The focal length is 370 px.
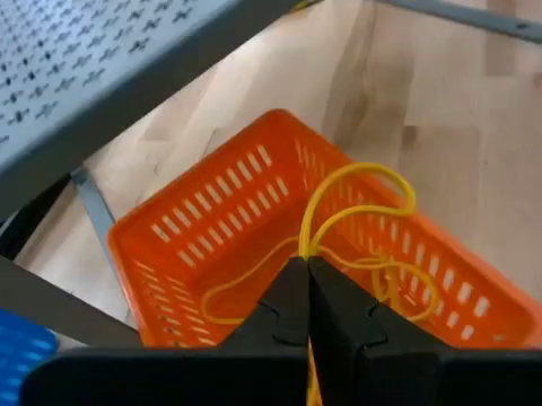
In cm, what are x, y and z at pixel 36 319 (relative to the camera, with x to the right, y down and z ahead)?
(-8.1, 4.1, 12.6)

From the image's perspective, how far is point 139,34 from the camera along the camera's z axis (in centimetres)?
11.2

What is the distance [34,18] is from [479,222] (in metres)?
0.224

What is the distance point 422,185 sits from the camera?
0.204m

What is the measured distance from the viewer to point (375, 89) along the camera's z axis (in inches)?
10.34

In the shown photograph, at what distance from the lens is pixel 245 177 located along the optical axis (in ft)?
0.671

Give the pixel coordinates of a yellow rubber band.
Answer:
(356,203)

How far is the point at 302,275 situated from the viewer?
0.296 feet

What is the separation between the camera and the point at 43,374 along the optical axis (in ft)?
0.116

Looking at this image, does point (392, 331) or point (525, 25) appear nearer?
point (392, 331)

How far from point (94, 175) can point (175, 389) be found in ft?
1.035

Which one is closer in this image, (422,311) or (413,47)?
(422,311)

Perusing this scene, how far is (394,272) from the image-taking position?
167mm

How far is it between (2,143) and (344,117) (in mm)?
203

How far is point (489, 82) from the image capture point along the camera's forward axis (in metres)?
0.233

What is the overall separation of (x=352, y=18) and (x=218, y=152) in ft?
0.713

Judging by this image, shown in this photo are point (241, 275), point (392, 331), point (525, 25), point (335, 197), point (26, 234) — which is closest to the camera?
point (392, 331)

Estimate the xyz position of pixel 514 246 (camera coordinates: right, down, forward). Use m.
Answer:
(0.114, 0.020, 0.169)
